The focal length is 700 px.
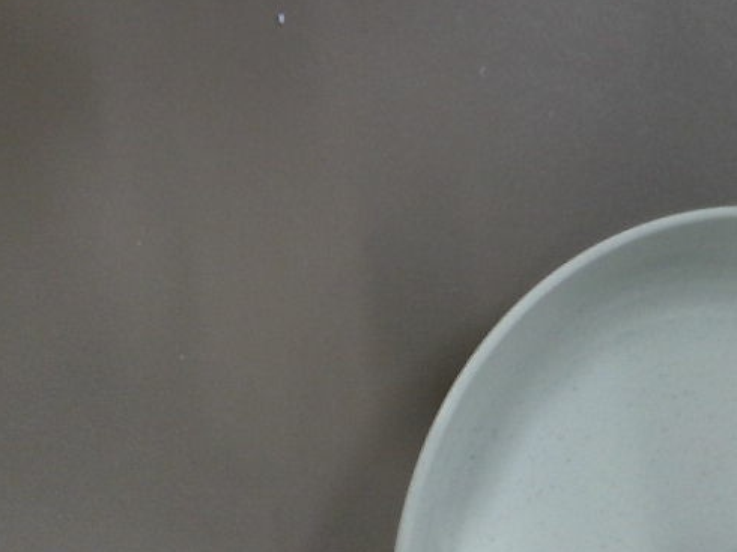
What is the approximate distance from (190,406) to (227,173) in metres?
0.064

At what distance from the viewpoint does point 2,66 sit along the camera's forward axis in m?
0.184

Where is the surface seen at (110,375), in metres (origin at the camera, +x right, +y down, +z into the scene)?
(-0.068, 0.026, 0.184)

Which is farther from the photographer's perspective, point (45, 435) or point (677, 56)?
point (677, 56)

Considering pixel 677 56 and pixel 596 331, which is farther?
pixel 677 56

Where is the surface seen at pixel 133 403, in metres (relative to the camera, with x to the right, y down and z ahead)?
(-0.062, 0.034, 0.184)

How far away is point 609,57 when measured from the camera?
0.693ft

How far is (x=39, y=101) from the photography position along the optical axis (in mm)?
185

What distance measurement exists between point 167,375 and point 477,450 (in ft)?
0.275

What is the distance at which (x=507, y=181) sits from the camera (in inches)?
8.01

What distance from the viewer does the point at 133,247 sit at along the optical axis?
187 mm

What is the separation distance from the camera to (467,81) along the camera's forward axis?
0.204 meters

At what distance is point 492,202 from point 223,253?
78 millimetres

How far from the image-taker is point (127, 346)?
18.5 cm

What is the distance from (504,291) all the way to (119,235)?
0.108 meters

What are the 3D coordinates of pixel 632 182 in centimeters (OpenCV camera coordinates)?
(7.9, -2.8, 21.0)

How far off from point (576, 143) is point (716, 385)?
80mm

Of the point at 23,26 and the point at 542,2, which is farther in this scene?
the point at 542,2

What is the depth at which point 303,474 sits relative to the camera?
0.189m

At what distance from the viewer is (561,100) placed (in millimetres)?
208

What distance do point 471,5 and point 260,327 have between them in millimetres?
113
